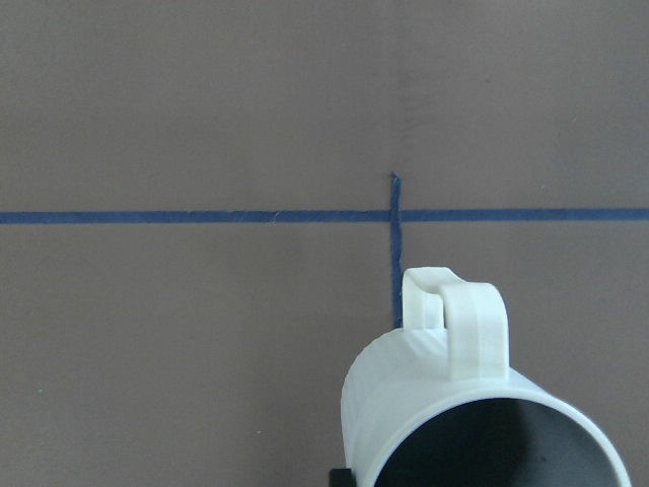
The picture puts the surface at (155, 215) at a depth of 15 in.
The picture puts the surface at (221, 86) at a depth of 15 in.
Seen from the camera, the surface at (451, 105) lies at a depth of 15 in.
